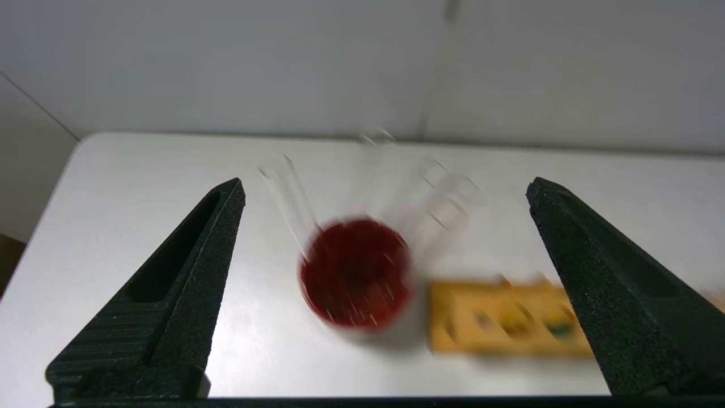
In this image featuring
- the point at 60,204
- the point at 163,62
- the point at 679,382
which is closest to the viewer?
the point at 679,382

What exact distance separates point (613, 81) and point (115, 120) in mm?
517

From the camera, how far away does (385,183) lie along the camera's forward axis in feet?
1.307

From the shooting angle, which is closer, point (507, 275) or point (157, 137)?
point (507, 275)

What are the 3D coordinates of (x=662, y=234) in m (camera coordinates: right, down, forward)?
(0.310, 0.034, 0.369)

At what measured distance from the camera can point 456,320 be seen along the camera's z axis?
0.806ft

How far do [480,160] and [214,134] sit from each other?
1.019 feet

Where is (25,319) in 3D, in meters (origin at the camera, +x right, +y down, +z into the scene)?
(-0.313, 0.111, 0.340)

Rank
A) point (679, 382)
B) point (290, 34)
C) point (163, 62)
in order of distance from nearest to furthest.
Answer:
point (679, 382), point (290, 34), point (163, 62)

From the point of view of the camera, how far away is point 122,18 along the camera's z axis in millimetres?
295

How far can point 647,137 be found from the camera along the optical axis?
15.68 inches

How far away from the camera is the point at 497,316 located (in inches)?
9.71

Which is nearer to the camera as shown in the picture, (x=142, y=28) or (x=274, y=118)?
(x=142, y=28)

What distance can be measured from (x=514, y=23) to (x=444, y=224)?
0.190m

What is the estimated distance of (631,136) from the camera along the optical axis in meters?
0.397

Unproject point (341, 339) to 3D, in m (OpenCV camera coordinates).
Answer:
(-0.015, 0.123, 0.325)

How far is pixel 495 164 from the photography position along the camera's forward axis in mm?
408

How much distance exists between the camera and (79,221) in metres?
0.381

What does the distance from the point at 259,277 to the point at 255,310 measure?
0.100 feet

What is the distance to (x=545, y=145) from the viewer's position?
1.376ft

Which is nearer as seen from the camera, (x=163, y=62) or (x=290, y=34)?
(x=290, y=34)

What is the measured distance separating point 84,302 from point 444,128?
1.320 feet

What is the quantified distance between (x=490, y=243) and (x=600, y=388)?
0.149 m
